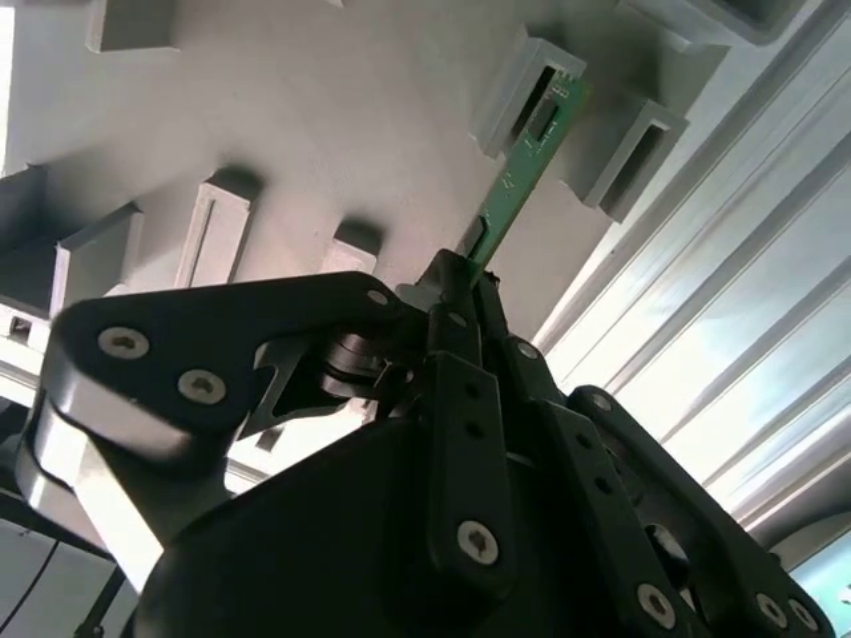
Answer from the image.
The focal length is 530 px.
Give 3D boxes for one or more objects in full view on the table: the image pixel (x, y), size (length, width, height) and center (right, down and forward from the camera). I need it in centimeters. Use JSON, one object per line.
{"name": "gray plastic slot holder", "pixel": [529, 57], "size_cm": [3.6, 1.7, 2.1], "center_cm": [2.8, -6.9, 16.4]}

